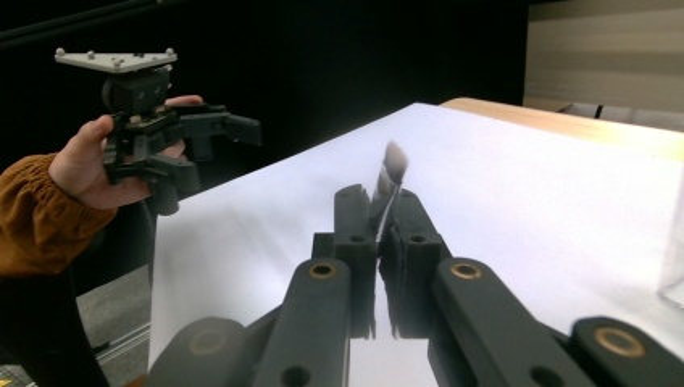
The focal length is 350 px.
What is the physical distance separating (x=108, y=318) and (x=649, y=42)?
2.28 m

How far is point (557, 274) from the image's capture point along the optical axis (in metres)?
0.26

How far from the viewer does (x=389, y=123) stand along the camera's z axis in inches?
24.18

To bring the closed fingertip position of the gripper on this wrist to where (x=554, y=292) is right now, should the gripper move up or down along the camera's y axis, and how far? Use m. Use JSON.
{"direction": "down", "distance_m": 0.061}

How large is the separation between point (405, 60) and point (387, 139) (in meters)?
0.71

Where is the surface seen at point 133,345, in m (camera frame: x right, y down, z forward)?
(-0.772, 0.567, 1.292)

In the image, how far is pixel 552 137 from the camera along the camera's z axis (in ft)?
1.39

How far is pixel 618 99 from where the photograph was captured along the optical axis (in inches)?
52.29

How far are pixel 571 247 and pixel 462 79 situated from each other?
3.629 feet

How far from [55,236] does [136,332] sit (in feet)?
4.04

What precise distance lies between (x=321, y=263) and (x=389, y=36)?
1162 millimetres

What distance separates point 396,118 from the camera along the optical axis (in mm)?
625

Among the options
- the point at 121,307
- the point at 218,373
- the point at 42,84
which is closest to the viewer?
the point at 218,373

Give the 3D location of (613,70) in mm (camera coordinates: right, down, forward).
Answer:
(1023, -464, 1300)

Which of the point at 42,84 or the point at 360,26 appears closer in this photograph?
the point at 42,84

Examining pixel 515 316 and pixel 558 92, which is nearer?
pixel 515 316

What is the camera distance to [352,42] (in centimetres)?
106.7

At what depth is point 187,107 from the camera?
352 mm

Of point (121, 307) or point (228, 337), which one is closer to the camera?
point (228, 337)

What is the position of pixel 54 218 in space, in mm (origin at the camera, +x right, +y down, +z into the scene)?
(-272, 23, 329)

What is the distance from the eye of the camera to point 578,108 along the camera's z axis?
6.097 feet

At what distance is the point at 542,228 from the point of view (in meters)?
0.30

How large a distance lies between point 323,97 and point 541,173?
32.67 inches

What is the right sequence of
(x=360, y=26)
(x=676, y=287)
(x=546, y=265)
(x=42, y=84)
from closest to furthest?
(x=676, y=287) → (x=546, y=265) → (x=42, y=84) → (x=360, y=26)

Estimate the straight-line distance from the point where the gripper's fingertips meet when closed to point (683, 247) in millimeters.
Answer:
202

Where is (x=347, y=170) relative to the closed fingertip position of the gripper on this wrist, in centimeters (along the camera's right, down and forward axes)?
(0.1, -4.2, 38.7)

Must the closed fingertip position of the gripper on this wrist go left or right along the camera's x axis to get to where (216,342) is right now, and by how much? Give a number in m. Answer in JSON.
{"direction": "left", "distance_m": 0.028}
